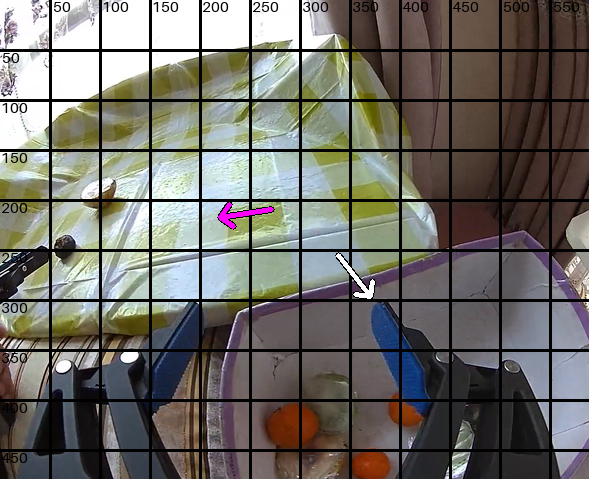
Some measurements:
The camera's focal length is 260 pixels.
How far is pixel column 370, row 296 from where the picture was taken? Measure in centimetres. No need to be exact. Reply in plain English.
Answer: The depth is 20 cm.
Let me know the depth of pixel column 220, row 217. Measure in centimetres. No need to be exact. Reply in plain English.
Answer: Looks like 26 cm.
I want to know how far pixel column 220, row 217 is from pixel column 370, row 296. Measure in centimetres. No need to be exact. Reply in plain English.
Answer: I get 17 cm.
